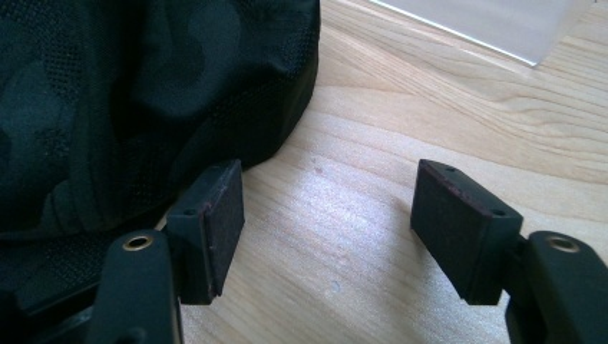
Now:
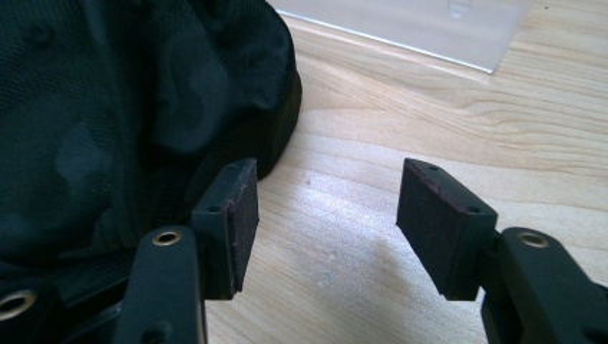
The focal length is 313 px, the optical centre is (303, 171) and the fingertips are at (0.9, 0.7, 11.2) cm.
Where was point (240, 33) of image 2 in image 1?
out of view
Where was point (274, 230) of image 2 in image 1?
[276, 223]
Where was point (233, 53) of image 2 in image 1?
[246, 1]
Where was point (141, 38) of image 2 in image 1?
out of view
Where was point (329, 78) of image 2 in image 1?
[349, 51]
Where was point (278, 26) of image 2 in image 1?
out of view
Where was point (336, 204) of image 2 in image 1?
[351, 198]
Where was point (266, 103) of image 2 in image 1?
[283, 66]
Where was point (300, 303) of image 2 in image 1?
[302, 315]
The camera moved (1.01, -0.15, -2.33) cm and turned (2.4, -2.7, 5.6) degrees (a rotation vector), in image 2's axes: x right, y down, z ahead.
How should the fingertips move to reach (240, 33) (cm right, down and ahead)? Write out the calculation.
In image 1: out of view, so can't triangulate
Estimated depth ≈ 13.1 cm
Right of the camera = (x - centre x) * depth / focal length = (240 - 303) * 13.1 / 313 = -2.6 cm
Down from the camera = (y - centre y) * depth / focal length = (33 - 171) * 13.1 / 313 = -5.8 cm
Offset = (right, down, depth) - fingertips = (-2.6, -5.8, 13.1) - (0.9, 0.7, 11.2) = (-3.5, -6.5, 1.9) cm
If I closed now, would that point be between the fingertips? no
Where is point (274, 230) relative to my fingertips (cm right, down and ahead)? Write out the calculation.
In image 1: (276, 223)
Lens distortion: small
With the camera's turn undone = (276, 223) rotated by (-2.4, 2.7, -5.6) degrees = (296, 238)
Shift in x = 296 - 274 = 22 px
Pixels from centre = 296 - 303 = -7 px
Depth = (focal length * move right - pixels from centre * move ahead) / shift = (313 * 1.01 - (-7) * (-2.33)) / 22 = (316.13 - 16.31) / 22 = 299.82 / 22 = 13.6 cm
Right of the camera = (x - centre x) * depth / focal length = (274 - 303) * 13.6 / 313 = -1.3 cm
Down from the camera = (y - centre y) * depth / focal length = (230 - 171) * 13.6 / 313 = 2.6 cm
Offset = (right, down, depth) - fingertips = (-1.3, 2.6, 13.6) - (0.9, 0.7, 11.2) = (-2.2, 1.9, 2.4) cm
If I closed now, would that point be between the fingertips? no
